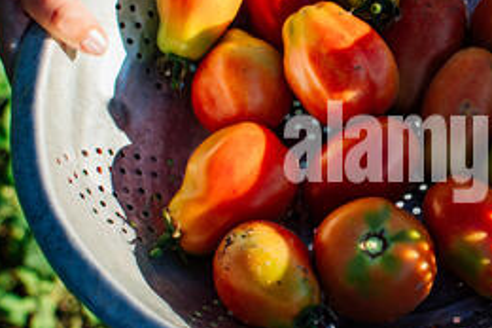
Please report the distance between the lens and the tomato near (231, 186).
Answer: The tomato near (231, 186) sits about 544 mm away.
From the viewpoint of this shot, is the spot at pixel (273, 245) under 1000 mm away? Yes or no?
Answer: Yes
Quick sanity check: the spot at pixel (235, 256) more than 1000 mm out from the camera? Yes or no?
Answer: No
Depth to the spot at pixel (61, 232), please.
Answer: I'd estimate 485 mm.
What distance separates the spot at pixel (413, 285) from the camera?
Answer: I'd estimate 531 mm.
